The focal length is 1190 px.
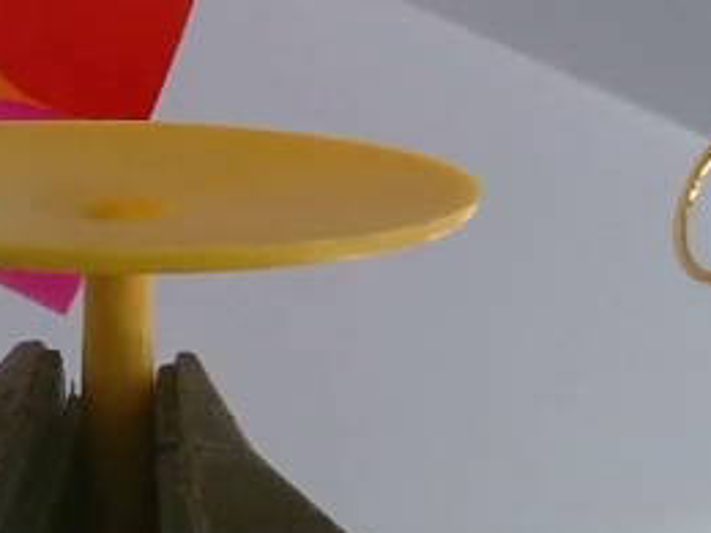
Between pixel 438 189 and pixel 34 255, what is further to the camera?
pixel 438 189

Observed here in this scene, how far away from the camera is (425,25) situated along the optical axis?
105.6 cm

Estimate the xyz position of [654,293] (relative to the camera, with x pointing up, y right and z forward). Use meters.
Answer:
(-0.022, 0.249, 1.071)

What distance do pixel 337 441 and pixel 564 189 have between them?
307mm

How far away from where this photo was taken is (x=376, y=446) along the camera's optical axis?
3.111ft

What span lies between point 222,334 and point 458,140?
274mm

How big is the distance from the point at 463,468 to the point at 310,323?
0.166 m

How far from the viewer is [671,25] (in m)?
0.995

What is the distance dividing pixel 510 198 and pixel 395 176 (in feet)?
3.005

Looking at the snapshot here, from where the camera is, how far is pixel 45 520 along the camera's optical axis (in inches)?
3.90

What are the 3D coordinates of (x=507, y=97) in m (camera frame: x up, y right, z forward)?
(0.149, 0.127, 1.068)

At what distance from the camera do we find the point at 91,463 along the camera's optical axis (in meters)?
0.121

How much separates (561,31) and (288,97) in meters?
0.239

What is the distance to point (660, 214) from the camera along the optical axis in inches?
43.03

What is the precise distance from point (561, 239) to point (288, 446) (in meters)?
0.306

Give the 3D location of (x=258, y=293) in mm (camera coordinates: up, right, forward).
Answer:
(-21, -80, 944)

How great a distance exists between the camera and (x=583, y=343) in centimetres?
103.5

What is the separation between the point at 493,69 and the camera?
1070 mm

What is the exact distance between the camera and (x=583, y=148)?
3.550 feet
